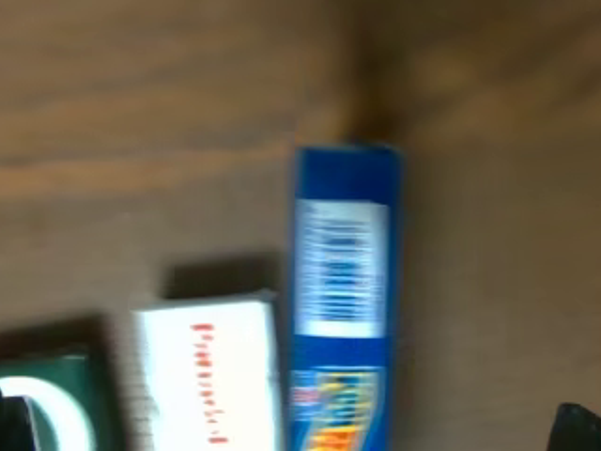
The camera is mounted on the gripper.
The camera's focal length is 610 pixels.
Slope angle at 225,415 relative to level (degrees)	2°
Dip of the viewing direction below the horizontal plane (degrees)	85°
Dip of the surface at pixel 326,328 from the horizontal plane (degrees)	5°
